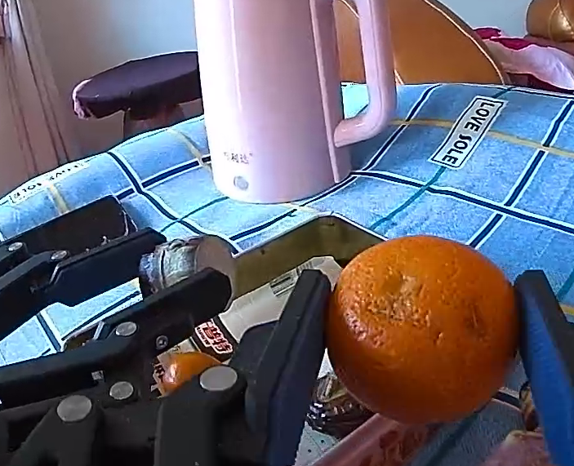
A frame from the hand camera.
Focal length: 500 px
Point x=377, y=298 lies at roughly ten centimetres from the camera.
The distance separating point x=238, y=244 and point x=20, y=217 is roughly twenty-three centimetres.
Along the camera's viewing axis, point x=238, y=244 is thirty-nine centimetres out.
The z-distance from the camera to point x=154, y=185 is fifty centimetres.
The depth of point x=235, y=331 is thirty-one centimetres.
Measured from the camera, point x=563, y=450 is seven centimetres away.
